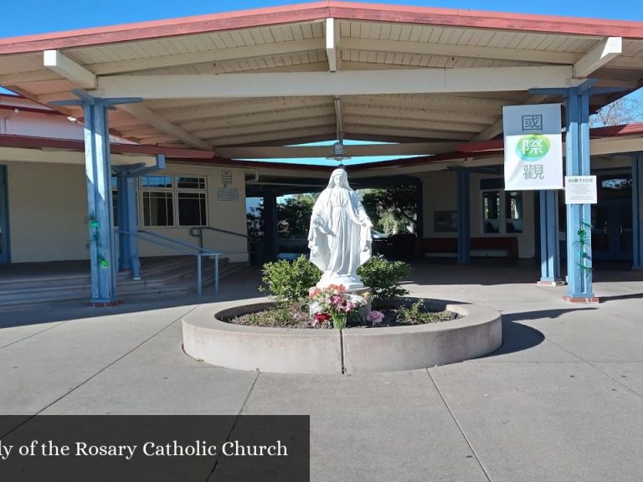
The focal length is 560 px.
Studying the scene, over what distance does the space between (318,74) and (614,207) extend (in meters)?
13.0

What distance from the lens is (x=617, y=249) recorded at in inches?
699

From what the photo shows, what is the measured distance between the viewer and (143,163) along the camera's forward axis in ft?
36.9

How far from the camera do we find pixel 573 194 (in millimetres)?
8906

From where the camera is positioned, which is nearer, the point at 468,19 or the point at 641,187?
the point at 468,19

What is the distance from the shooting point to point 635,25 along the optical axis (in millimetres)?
7728

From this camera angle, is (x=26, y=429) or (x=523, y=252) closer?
(x=26, y=429)

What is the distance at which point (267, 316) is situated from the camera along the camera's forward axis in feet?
21.9

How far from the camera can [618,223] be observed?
1765 cm

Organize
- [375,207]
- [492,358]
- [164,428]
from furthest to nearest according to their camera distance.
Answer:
[375,207] → [492,358] → [164,428]

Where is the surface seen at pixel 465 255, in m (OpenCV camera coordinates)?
(4.56, 0.46, 17.38)

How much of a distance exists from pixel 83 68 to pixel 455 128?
8.88m

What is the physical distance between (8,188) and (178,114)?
5.11 meters

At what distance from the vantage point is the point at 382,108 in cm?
1247

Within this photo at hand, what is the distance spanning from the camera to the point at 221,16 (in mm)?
7575

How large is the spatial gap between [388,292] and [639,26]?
5.23 meters

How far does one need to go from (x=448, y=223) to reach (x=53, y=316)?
15.4 metres

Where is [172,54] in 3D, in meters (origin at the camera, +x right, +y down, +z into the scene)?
(-2.32, -2.90, 8.70)

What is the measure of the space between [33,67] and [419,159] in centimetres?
1129

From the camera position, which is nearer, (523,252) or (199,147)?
(199,147)

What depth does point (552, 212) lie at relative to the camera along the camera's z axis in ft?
37.5

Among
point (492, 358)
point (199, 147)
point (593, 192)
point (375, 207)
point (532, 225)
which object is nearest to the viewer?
point (492, 358)

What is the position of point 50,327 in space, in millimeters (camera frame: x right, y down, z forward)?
(-3765, 1206, 7833)
